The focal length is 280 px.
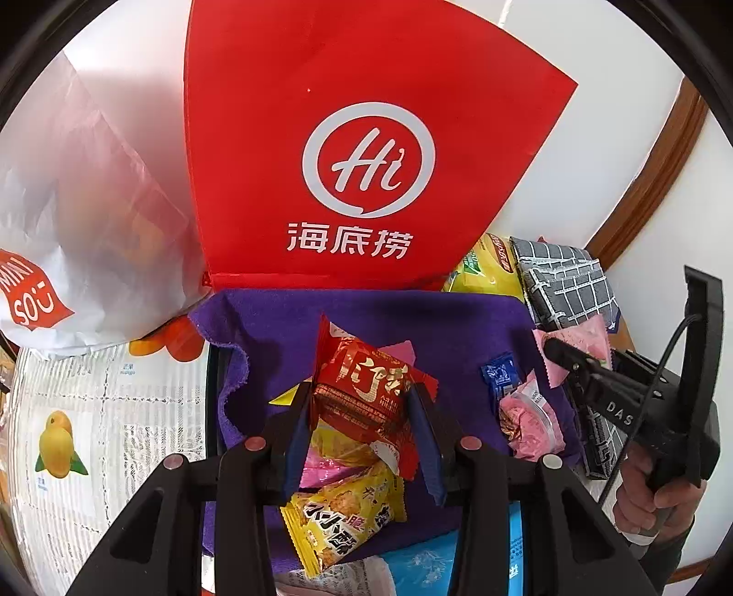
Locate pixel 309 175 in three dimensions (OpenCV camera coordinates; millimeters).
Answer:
(-31, -86, 153)

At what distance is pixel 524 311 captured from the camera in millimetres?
296

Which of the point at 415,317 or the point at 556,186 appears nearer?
the point at 415,317

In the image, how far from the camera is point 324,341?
0.392ft

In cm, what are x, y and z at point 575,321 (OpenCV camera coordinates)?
(31.1, 0.4, 32.5)

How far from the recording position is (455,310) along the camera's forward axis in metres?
0.280

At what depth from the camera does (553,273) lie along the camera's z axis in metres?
0.334

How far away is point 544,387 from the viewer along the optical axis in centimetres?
24.8

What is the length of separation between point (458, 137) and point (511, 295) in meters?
0.233

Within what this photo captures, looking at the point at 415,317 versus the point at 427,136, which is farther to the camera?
the point at 415,317

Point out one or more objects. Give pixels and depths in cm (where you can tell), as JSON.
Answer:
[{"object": "white round logo", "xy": [361, 174], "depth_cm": 15.9}, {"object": "crumpled white plastic bag", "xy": [77, 220]}, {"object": "small blue sachet", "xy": [500, 381], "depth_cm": 24.8}]

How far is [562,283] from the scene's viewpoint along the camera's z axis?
1.116 ft

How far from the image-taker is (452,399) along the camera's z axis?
9.51 inches

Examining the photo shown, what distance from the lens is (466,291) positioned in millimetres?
290

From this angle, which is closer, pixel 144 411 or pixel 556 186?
pixel 144 411

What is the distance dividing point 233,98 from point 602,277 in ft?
1.745

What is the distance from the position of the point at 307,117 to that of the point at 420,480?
25.4cm

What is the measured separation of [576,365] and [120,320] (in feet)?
1.138
